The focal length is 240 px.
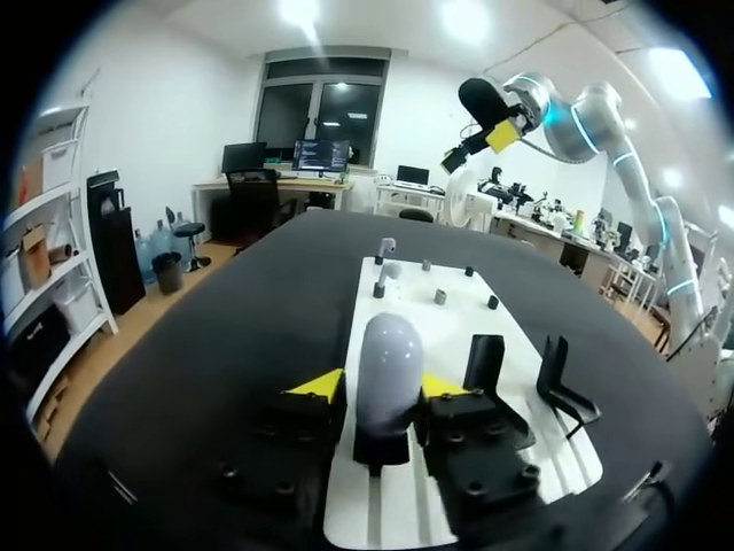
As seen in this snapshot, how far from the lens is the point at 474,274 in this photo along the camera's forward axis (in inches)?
12.23

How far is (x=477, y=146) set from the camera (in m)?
0.31

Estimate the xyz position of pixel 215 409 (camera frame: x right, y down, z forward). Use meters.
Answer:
(-0.091, 0.072, 0.098)

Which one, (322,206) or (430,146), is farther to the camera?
(430,146)

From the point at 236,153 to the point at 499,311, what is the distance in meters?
2.88

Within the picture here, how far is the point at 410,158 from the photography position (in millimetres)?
2493

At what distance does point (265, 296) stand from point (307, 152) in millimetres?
2437

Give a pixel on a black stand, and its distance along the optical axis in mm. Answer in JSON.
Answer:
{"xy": [381, 445], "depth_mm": 76}

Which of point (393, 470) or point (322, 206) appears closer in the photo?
point (393, 470)

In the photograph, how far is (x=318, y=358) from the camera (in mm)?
153

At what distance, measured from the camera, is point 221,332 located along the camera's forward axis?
0.511 feet

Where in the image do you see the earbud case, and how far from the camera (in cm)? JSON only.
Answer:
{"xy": [390, 357], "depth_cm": 7.8}

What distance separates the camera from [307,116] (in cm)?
243.1

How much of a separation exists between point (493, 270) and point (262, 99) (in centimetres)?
356.0

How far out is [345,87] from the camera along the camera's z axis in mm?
2251

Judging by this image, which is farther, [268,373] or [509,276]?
[509,276]

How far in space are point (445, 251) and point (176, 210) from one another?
8.541ft

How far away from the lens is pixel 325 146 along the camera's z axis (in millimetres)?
2145

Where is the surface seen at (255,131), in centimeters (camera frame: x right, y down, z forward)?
(-165.3, -201.0, 248.7)
